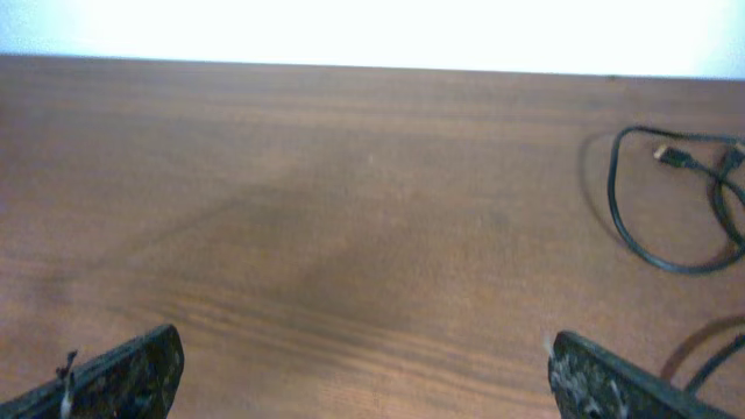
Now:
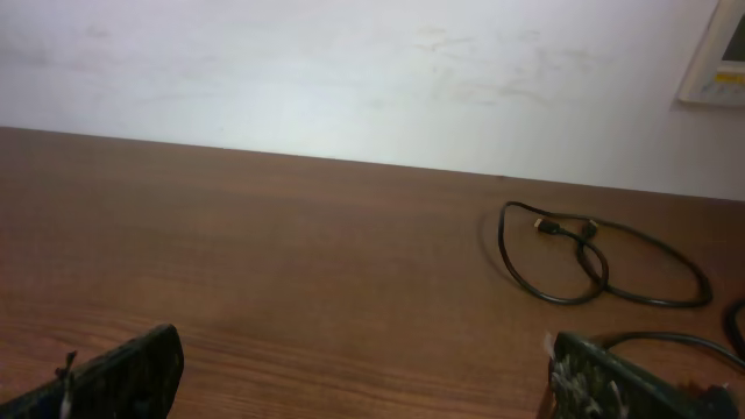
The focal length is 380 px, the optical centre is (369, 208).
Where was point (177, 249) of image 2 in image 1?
[249, 207]
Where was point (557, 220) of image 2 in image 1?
[688, 145]
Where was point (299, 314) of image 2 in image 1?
[379, 287]
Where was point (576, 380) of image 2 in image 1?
on the gripper
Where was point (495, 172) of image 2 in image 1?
[604, 71]
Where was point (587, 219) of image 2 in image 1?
[732, 141]
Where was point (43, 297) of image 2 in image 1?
[142, 268]
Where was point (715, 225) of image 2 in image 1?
out of view
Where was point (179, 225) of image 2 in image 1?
[247, 175]
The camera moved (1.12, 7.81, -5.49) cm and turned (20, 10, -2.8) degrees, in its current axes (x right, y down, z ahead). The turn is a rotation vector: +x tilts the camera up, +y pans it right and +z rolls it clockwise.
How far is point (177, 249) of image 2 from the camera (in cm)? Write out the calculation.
Same point in image 1: (249, 207)
Lens distortion: small
Without the rotation = (249, 207) rotated by (-20, -10, 2.8) degrees = (157, 342)
Parallax in y = 342 - 249 = 93 px
Pixels from centre = 342 - 208 = 134 px
Depth = (focal length * move down - pixels from centre * move ahead) / parallax = (380 * 7.81 - 134 * (-5.49)) / 93 = (2967.8 - (-735.66)) / 93 = 3703.46 / 93 = 39.8 cm
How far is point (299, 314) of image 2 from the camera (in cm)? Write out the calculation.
Same point in image 1: (379, 287)
Lens distortion: small
Without the rotation = (379, 287) rotated by (-20, -10, 2.8) degrees = (300, 444)
Parallax in y = 444 - 314 = 130 px
Pixels from centre = 444 - 208 = 236 px
Depth = (focal length * move down - pixels from centre * move ahead) / parallax = (380 * 7.81 - 236 * (-5.49)) / 130 = (2967.8 - (-1295.64)) / 130 = 4263.44 / 130 = 32.8 cm
